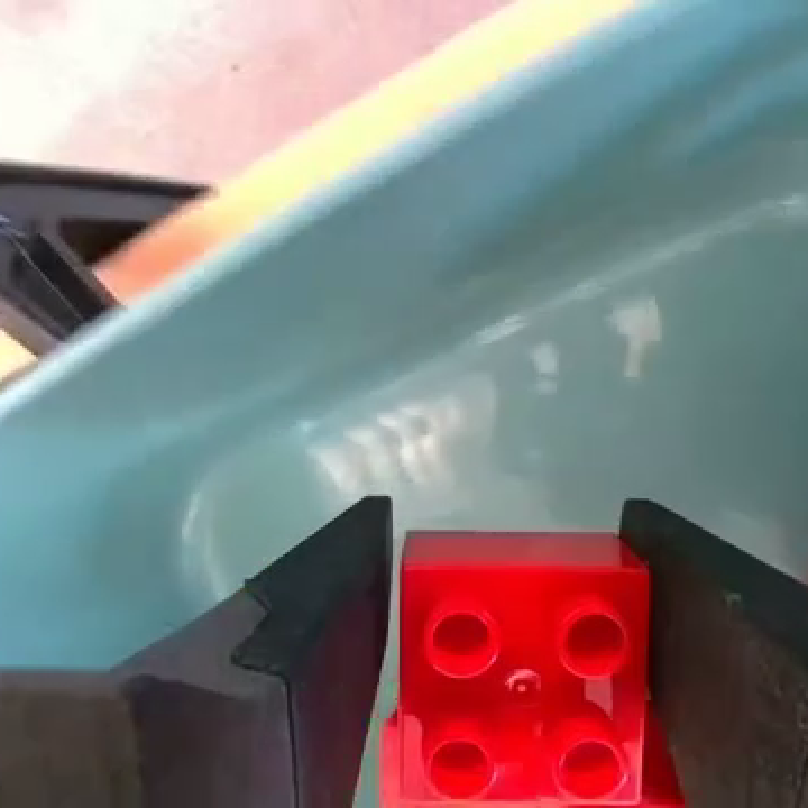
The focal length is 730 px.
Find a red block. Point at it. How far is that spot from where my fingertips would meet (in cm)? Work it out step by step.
Where the fingertips would meet: pixel (507, 538), depth ≈ 11.0 cm
Red block: pixel (521, 665), depth ≈ 8.9 cm
Ahead = object depth − fingertip depth = 8.9 − 11.0 = -2.1 cm
Right of the fingertips ≈ 0.0 cm
Down from the fingertips ≈ 1.2 cm
Straight-line distance = √(ahead² + right² + down²) = √((-2.1)² + 0.0² + 1.2²) = 2.4 cm
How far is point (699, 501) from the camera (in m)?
0.15
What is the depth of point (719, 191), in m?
0.14
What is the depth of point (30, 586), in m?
0.15
